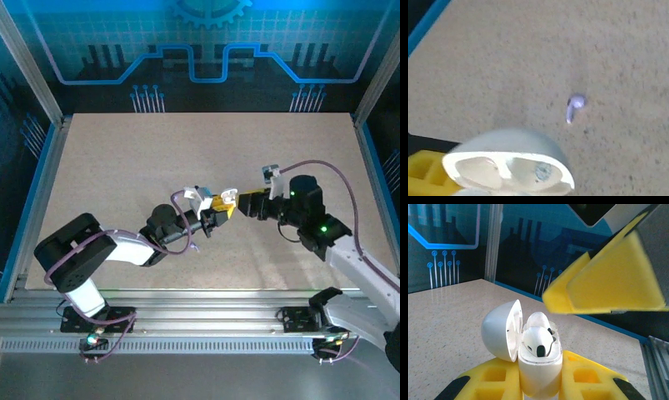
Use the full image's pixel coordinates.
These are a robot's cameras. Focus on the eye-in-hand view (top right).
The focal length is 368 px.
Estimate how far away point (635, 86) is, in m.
0.372
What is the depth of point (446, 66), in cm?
61.0
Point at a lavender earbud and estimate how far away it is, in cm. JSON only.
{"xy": [575, 106], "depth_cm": 39.6}
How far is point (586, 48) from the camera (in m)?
0.443
